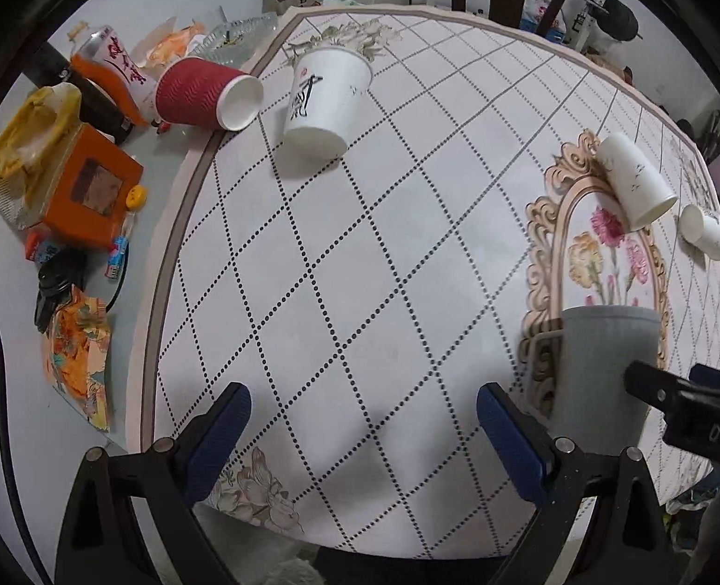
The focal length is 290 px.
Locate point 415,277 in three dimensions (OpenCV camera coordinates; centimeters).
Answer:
(4.0, -1.1, 20.0)

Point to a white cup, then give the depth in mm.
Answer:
(325,103), 175 mm

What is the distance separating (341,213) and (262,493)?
0.235m

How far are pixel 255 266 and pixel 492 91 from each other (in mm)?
300

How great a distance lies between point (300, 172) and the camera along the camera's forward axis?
0.224 metres

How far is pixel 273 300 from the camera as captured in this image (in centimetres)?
20.6

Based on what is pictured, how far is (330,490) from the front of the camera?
17.7cm

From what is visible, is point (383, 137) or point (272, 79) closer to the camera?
point (383, 137)

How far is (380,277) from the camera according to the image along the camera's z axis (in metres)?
0.202

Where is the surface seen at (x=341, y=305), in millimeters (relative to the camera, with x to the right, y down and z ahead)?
(-13, 9, 201)

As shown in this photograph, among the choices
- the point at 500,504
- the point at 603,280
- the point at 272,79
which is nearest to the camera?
the point at 500,504

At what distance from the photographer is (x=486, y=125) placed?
219 mm

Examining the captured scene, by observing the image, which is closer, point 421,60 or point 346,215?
point 346,215

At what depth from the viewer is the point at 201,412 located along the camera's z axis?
19.6cm

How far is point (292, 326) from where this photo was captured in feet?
0.662

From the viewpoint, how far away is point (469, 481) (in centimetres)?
16.9

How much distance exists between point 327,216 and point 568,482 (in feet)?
0.706

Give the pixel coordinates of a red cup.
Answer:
(207, 98)

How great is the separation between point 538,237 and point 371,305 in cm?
14.8

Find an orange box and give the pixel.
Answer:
(88,191)
